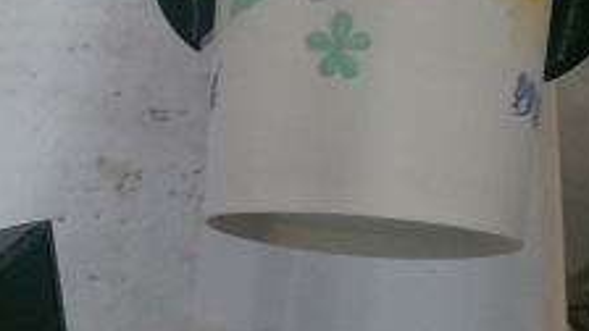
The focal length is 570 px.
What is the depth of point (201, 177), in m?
0.236
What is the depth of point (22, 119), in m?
0.240
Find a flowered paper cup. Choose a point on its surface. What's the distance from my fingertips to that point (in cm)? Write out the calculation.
Where the fingertips would meet: pixel (327, 273), depth ~ 11.4 cm
Flowered paper cup: pixel (385, 14), depth ~ 7.5 cm
Ahead = object depth - fingertip depth = 7.5 - 11.4 = -3.9 cm
Right of the fingertips ~ 0.4 cm
Down from the fingertips ~ -3.7 cm
Distance = sqrt(ahead**2 + right**2 + down**2) = sqrt((-3.9)**2 + 0.4**2 + (-3.7)**2) = 5.4 cm
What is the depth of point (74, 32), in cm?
25.0
